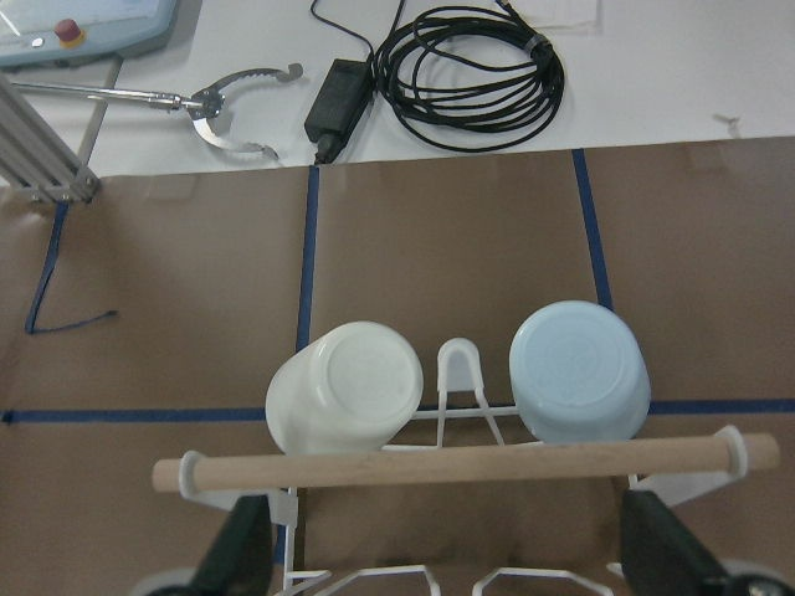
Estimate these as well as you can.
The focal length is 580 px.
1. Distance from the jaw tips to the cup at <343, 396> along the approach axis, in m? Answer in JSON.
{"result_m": 0.113}
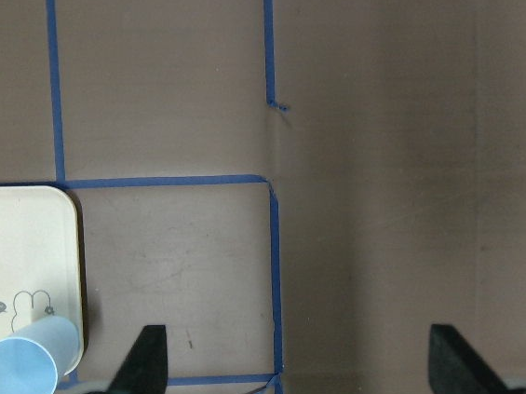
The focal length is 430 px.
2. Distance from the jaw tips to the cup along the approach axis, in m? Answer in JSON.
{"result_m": 0.291}
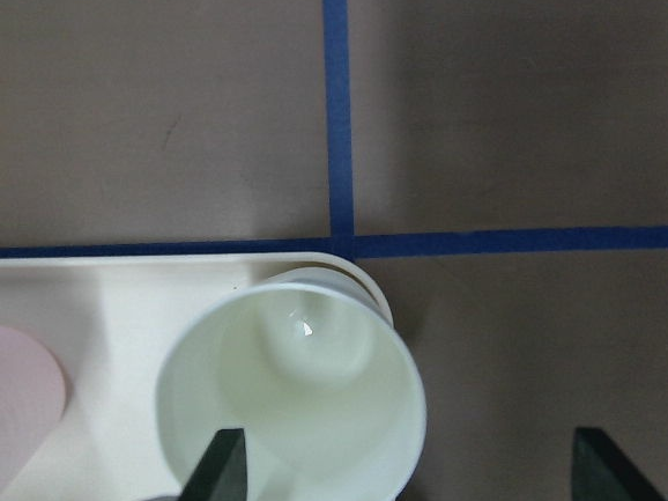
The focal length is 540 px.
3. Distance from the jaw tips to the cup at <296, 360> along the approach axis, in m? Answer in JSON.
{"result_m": 0.074}
